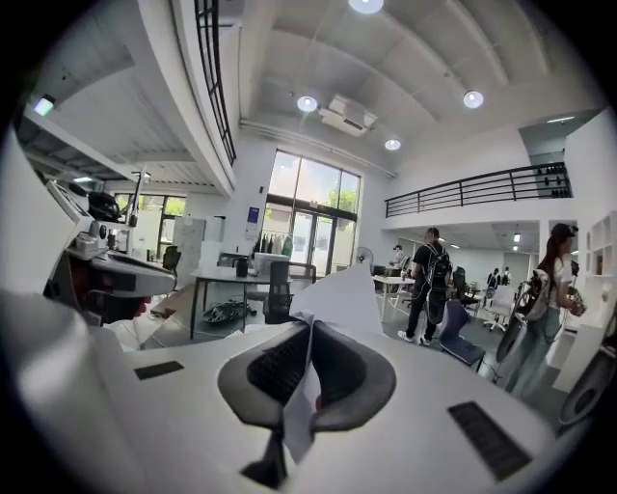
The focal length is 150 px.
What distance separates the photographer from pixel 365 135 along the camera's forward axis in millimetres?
5010

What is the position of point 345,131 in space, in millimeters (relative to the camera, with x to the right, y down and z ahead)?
(1124, -4196, 4380)

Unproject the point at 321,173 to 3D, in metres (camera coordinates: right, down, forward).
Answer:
(0.292, -3.034, 5.506)

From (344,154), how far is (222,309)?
624.0cm

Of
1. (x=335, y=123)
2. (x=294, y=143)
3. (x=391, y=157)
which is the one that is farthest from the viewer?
(x=391, y=157)

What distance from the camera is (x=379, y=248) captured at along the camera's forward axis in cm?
609.3

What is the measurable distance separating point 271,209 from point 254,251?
5.076 feet

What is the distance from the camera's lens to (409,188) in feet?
16.488

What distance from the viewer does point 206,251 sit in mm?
3652

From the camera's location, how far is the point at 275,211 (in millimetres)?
4975

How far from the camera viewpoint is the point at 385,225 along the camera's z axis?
6.104 m

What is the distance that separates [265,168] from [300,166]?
135.3 cm

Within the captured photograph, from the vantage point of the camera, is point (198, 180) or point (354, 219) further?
point (354, 219)

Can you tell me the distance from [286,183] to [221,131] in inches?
109.70

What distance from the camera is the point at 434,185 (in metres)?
3.995

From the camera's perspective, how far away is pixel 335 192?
573.1cm

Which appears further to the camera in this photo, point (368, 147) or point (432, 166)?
point (368, 147)

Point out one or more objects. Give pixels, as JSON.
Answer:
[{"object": "paper", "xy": [337, 294]}]
